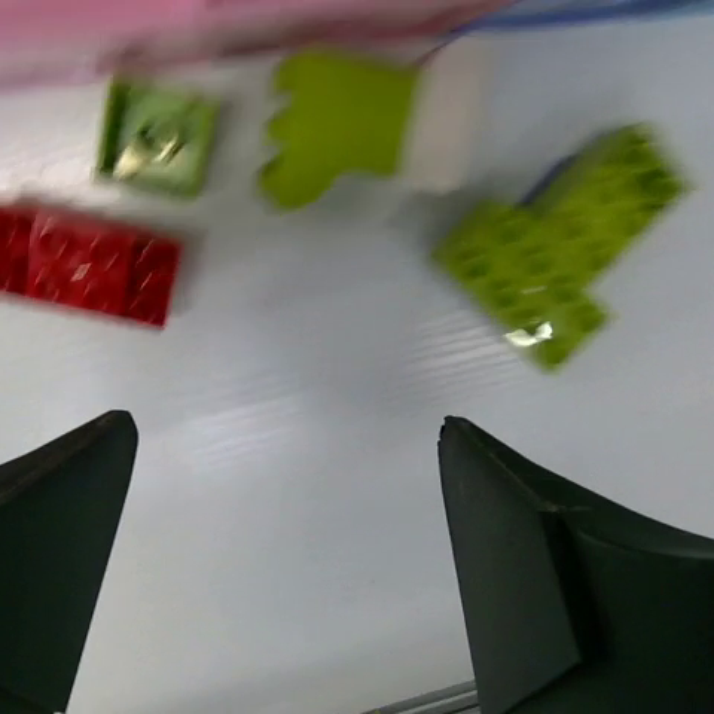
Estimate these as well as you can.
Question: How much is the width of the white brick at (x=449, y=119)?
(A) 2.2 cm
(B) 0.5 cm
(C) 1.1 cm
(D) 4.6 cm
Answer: (A)

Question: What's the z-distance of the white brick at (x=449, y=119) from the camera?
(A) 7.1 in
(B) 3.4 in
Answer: (A)

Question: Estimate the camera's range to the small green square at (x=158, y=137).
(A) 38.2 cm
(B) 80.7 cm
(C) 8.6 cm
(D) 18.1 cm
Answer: (D)

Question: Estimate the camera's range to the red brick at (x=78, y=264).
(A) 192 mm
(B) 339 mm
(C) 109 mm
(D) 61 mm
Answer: (A)

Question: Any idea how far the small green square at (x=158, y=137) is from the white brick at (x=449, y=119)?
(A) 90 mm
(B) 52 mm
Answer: (A)

